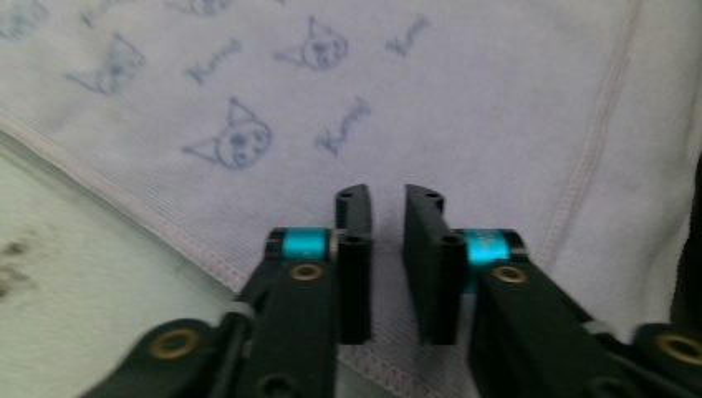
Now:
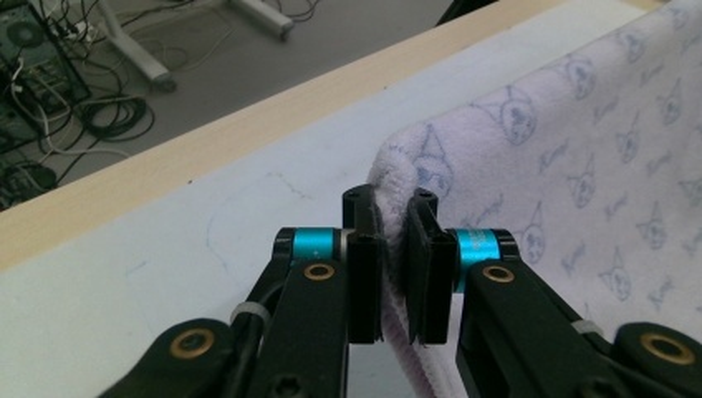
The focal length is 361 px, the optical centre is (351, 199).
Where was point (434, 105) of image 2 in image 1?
out of view
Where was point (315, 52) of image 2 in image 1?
out of view
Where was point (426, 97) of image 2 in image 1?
out of view
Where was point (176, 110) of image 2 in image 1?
out of view
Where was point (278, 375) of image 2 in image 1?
on the gripper
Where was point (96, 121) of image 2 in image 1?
out of view
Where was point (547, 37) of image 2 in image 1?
out of view
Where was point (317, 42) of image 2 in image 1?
out of view
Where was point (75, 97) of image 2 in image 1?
out of view
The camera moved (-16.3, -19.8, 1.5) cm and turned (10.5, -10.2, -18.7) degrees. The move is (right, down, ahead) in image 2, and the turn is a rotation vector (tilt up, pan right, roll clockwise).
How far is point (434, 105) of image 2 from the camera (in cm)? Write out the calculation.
In image 1: out of view, so can't triangulate
Depth by eye ~ 34.0 cm
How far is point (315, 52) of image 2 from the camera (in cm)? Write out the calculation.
In image 1: out of view, so can't triangulate
Depth by eye ~ 154.3 cm
